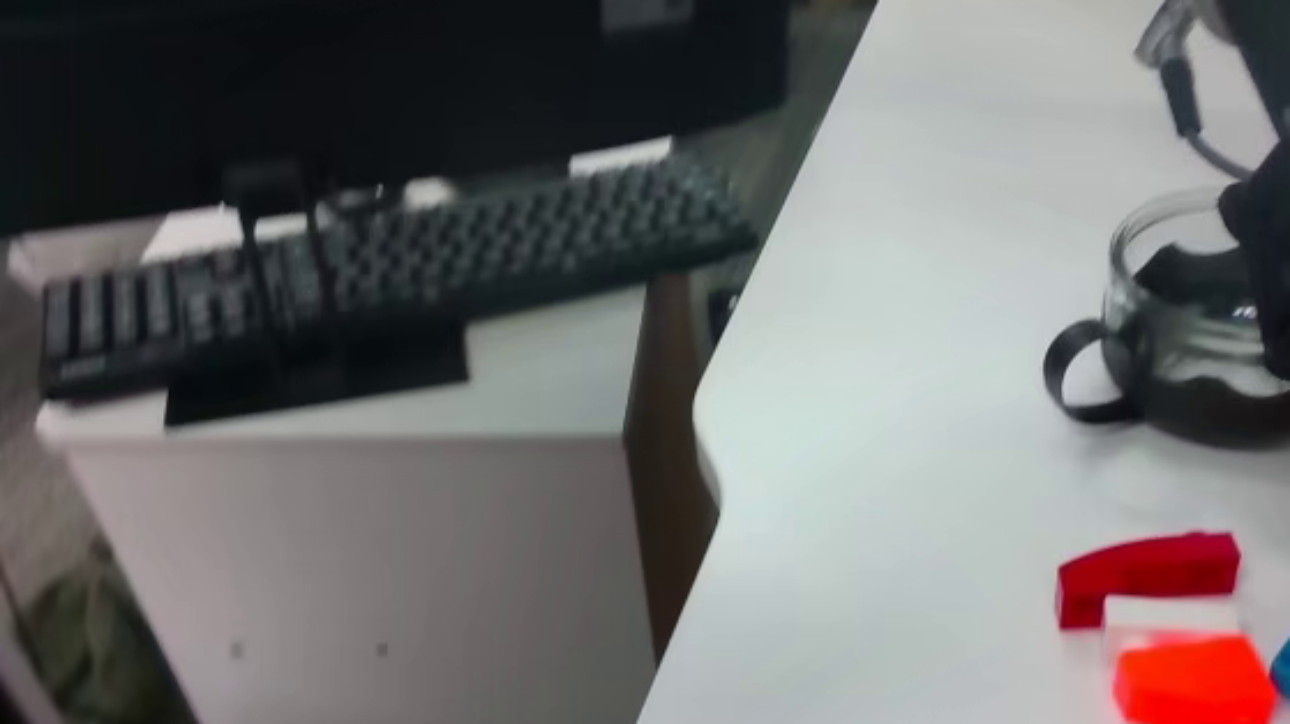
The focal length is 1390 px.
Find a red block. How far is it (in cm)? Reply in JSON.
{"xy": [1191, 563], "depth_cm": 36.3}
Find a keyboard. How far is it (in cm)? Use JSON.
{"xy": [151, 326], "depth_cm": 83.9}
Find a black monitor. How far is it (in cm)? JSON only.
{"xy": [361, 44], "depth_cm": 73.1}
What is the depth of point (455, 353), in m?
0.826
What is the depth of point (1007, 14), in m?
0.654
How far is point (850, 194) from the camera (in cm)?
54.2
